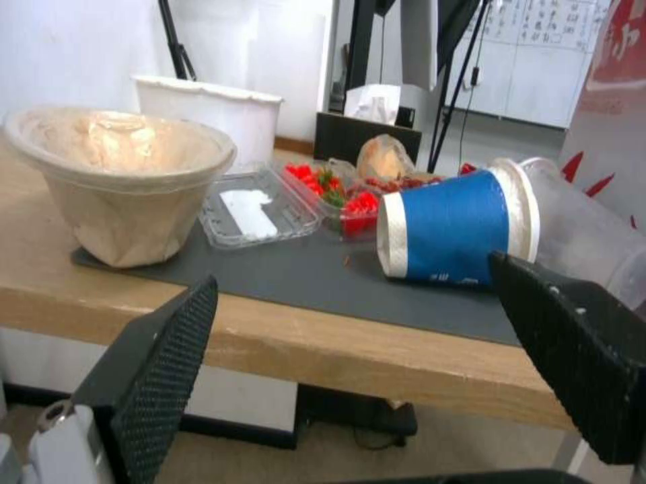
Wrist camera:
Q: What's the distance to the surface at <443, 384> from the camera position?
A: 19.5cm
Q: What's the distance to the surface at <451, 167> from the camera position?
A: 283.6cm
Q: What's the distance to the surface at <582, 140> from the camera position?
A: 44.1cm
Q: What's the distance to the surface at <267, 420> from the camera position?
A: 103.3cm
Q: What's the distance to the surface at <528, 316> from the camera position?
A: 9.4cm
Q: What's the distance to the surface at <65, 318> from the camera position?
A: 19.6cm
